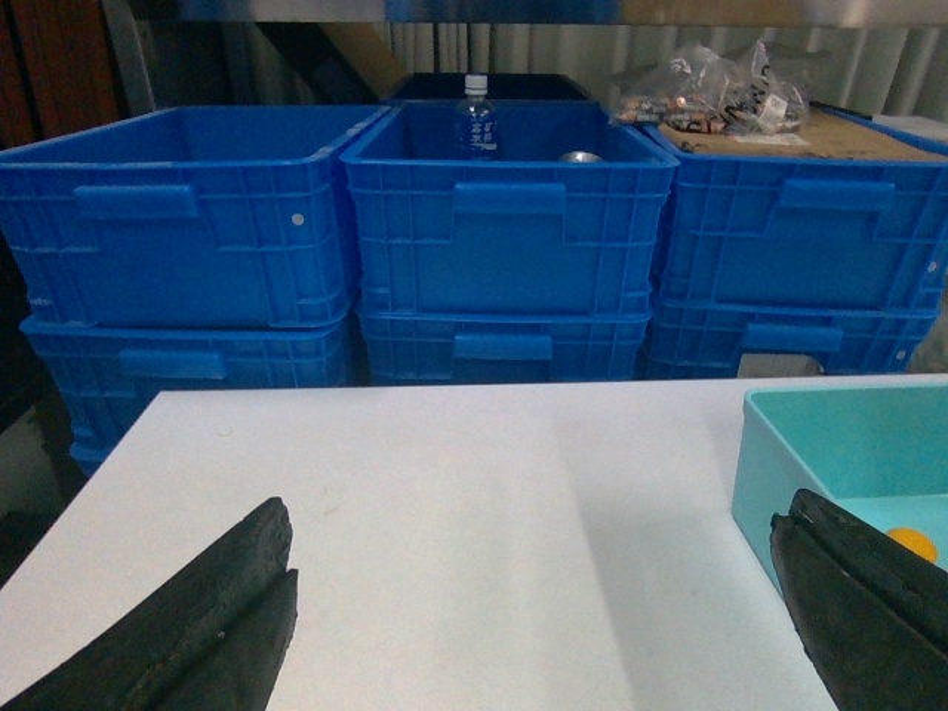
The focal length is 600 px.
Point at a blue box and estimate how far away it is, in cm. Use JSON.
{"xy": [791, 233], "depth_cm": 61.7}
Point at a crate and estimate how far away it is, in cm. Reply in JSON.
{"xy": [522, 233], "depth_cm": 58.0}
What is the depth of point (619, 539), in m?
0.426
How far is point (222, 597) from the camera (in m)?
0.077
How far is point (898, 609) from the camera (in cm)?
7.7
